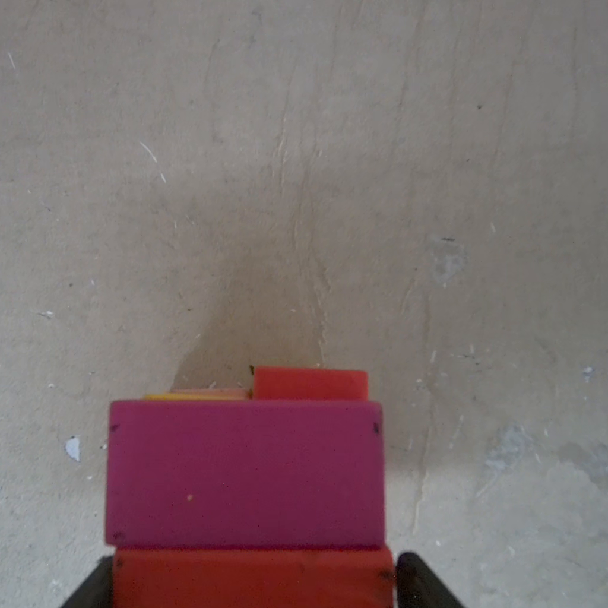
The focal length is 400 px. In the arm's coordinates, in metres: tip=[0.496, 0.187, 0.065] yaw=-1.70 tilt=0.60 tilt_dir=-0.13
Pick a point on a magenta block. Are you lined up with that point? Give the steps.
Magenta block: at (244, 472)
Where the gripper would land, going straight down: (253, 579)
Error right in the picture ≈ -0.002 m
Error up in the picture ≈ 0.024 m
Picture right, in the arm's axes = (cos(yaw), sin(yaw)) = (cos(-1.70), sin(-1.70)) = (-0.129, -0.992)
Picture up, in the arm's axes = (-sin(yaw), cos(yaw)) = (0.992, -0.129)
Move = error right × picture right + error up × picture up = -0.002 × (-0.129, -0.992) + 0.024 × (0.992, -0.129) = (0.024, -0.001) m
Target = tip + move = (0.496, 0.187) + (0.024, -0.001) = (0.520, 0.186) m
Length of the move = √(0.024² + (-0.001)²) = 0.024 m
Lined up (within 0.02 m)? 0.024 ≥ 0.02, so no
